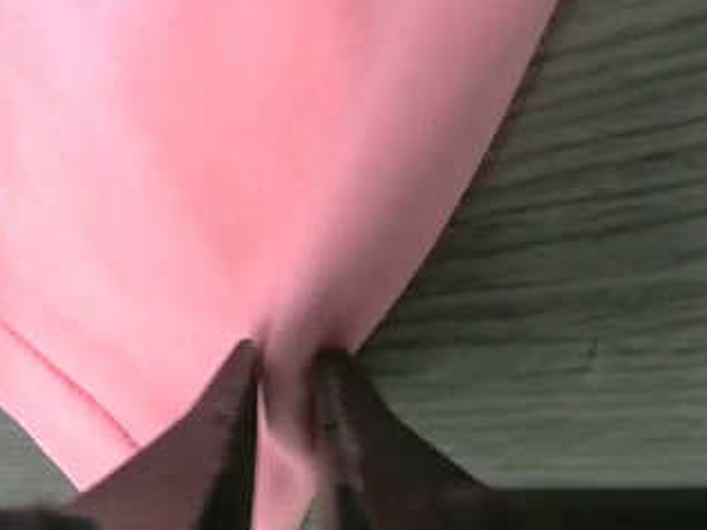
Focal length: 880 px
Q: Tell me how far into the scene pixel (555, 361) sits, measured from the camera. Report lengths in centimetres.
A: About 12.9cm from the camera.
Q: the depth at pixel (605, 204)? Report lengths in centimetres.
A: The depth is 11.6cm.
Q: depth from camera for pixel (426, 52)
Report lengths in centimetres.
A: 11.7cm or so.
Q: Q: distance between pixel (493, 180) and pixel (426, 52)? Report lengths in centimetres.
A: I'd say 2.0cm.
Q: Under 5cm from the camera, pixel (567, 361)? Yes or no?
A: no
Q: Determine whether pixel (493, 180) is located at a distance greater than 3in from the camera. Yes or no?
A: yes
